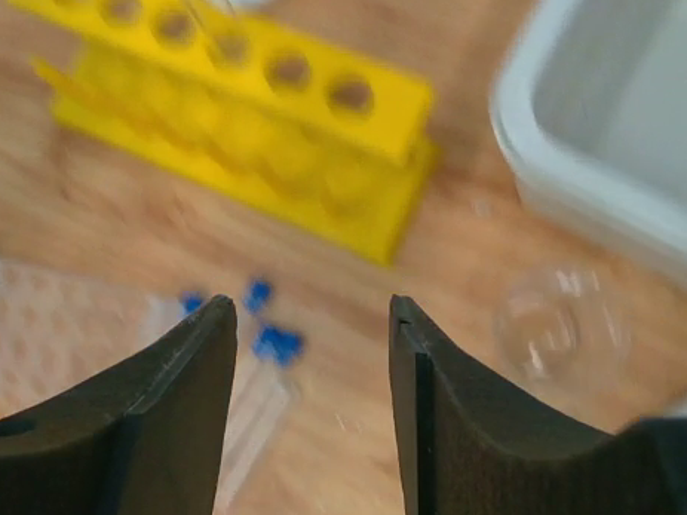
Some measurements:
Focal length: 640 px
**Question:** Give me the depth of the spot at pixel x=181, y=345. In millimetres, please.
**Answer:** 110 mm from the camera.

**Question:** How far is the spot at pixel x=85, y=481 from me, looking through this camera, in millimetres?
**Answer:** Estimated at 61 mm.

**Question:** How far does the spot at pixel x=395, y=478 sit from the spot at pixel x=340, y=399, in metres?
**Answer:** About 0.050 m, straight-line.

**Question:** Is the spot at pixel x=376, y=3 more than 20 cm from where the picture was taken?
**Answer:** Yes

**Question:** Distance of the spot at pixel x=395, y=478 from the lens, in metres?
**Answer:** Roughly 0.347 m.

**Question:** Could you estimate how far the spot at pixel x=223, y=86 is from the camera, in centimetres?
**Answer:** Depth: 29.6 cm.

